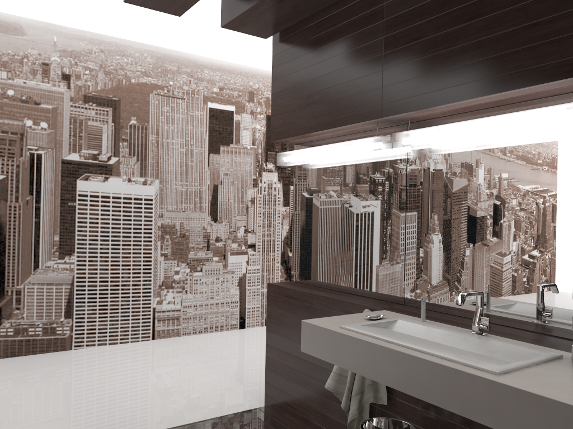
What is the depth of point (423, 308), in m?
2.10
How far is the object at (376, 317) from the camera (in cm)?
214.1
